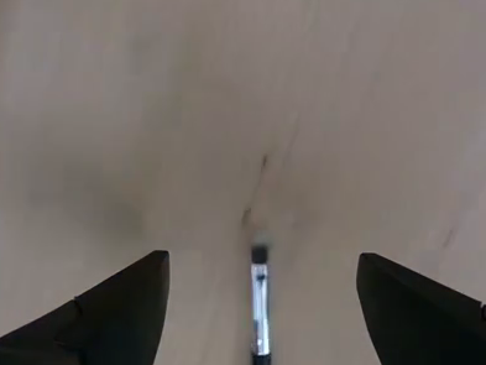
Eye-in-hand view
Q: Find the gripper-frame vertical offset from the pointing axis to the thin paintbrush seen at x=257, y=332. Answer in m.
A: Down: 0.029 meters.
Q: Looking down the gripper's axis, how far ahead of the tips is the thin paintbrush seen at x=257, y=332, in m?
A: 0.010 meters.
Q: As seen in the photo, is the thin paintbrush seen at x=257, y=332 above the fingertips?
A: No.
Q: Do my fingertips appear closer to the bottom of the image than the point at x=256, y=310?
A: No.
